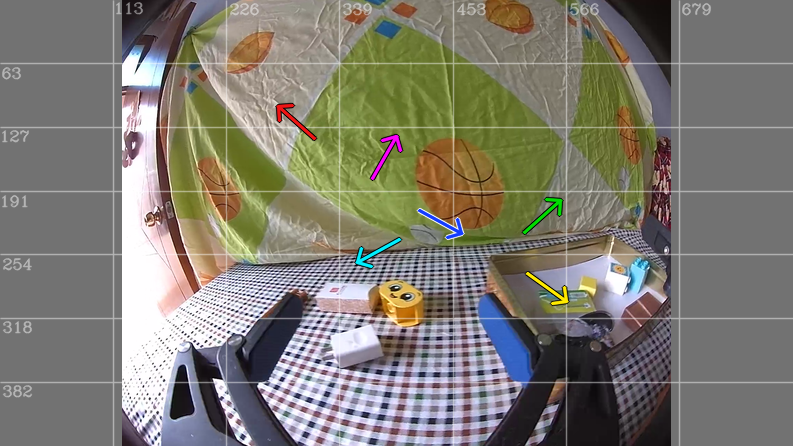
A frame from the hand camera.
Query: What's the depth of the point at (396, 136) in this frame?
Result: 32.5 cm
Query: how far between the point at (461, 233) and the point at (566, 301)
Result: 23.9 cm
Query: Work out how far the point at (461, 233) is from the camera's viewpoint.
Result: 38.7 cm
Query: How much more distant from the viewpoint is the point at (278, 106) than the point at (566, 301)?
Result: 14.0 cm
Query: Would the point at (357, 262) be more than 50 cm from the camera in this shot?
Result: no
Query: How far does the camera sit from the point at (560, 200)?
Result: 33.8 cm
